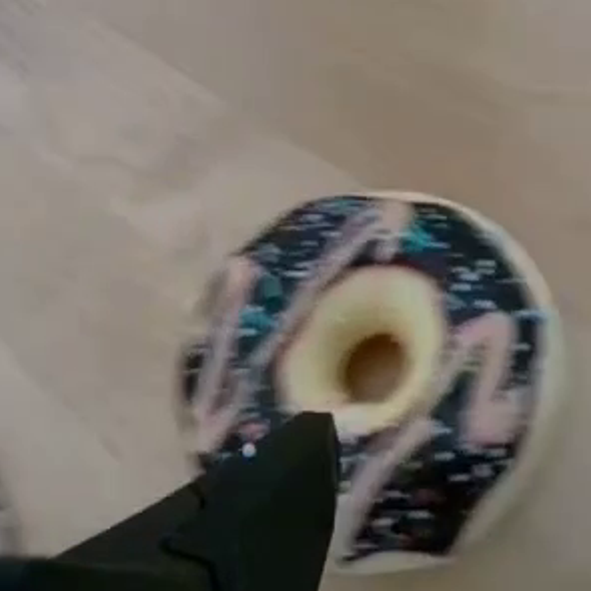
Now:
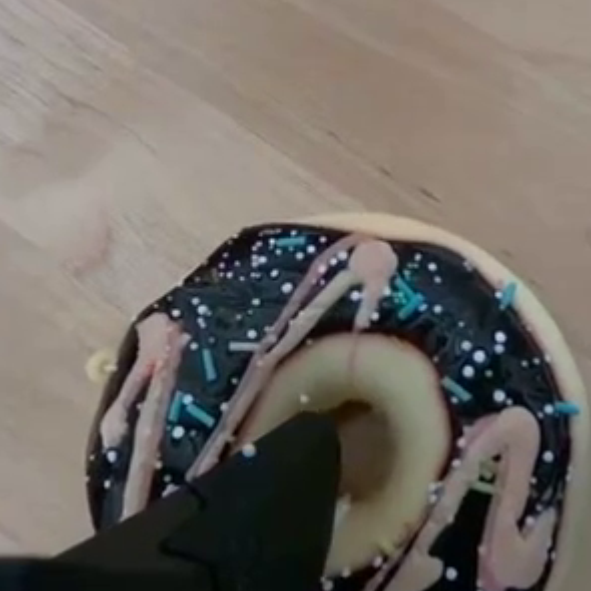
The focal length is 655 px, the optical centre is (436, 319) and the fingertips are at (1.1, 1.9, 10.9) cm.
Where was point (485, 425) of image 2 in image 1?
[473, 324]
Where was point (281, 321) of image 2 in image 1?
[327, 257]
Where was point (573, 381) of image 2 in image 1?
[545, 296]
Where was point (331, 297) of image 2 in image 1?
[364, 240]
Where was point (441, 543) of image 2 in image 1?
[438, 409]
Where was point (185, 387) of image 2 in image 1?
[256, 301]
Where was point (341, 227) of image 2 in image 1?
[374, 196]
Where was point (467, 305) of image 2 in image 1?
[462, 242]
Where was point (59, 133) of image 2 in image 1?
[175, 161]
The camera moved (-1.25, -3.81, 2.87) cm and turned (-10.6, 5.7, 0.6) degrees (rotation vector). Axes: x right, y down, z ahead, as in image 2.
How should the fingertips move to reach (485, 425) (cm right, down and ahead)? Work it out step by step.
Same point in image 1: (473, 324)
Lens distortion: small
Without the rotation = (473, 324) rotated by (10.6, -5.7, -0.6) degrees = (407, 201)
Shift in y = 201 - 425 = -224 px
Pixels from centre = 201 - 319 = -118 px
Depth = (focal length × move down - pixels from centre × move ahead) / shift = (655 × (-3.81) - (-118) × 2.87) / (-224) = (-2495.55 - (-338.66)) / (-224) = -2156.89 / (-224) = 9.6 cm
Right of the camera = (x - centre x) × depth / focal length = (485 - 436) × 9.6 / 655 = 0.7 cm
Down from the camera = (y - centre y) × depth / focal length = (425 - 319) × 9.6 / 655 = 1.6 cm
Offset = (right, down, depth) - fingertips = (0.7, 1.6, 9.6) - (1.1, 1.9, 10.9) = (-0.4, -0.3, -1.3) cm
If I closed now, would that point be between the fingertips? yes
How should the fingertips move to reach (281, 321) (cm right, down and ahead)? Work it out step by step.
Same point in image 1: (327, 257)
Lens distortion: small
Without the rotation = (327, 257) rotated by (10.6, -5.7, -0.6) degrees = (252, 130)
Shift in y = 130 - 321 = -191 px
Pixels from centre = 130 - 319 = -189 px
Depth = (focal length × move down - pixels from centre × move ahead) / shift = (655 × (-3.81) - (-189) × 2.87) / (-191) = (-2495.55 - (-542.43)) / (-191) = -1953.12 / (-191) = 10.2 cm
Right of the camera = (x - centre x) × depth / focal length = (281 - 436) × 10.2 / 655 = -2.4 cm
Down from the camera = (y - centre y) × depth / focal length = (321 - 319) × 10.2 / 655 = 0.0 cm
Offset = (right, down, depth) - fingertips = (-2.4, 0.0, 10.2) - (1.1, 1.9, 10.9) = (-3.5, -1.9, -0.7) cm
If I closed now, would that point be between the fingertips? no
